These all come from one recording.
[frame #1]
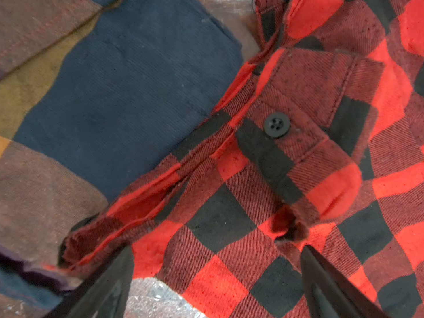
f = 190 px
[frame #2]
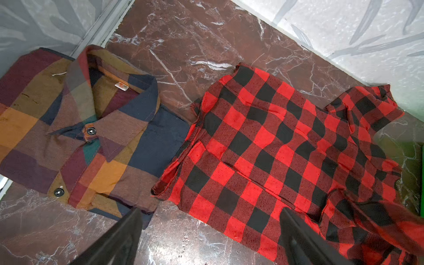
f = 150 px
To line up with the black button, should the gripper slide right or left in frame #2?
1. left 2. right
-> 1
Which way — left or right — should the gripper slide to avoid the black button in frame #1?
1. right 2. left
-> 2
